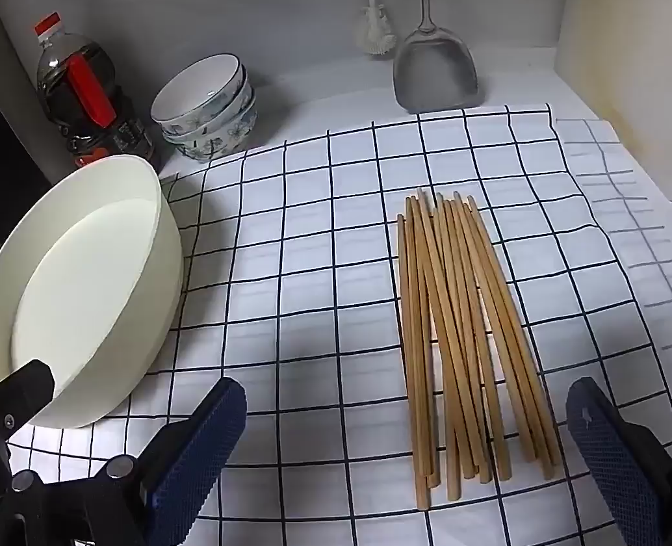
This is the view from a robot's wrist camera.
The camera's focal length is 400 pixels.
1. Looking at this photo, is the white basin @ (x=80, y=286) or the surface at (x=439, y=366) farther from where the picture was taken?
white basin @ (x=80, y=286)
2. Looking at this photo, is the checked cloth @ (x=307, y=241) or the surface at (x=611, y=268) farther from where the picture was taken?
checked cloth @ (x=307, y=241)
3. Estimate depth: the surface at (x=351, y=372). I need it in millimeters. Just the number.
277
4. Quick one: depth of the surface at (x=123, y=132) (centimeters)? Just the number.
40.8
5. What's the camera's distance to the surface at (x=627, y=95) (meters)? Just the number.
0.312
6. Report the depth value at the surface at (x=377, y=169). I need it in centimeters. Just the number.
37.9
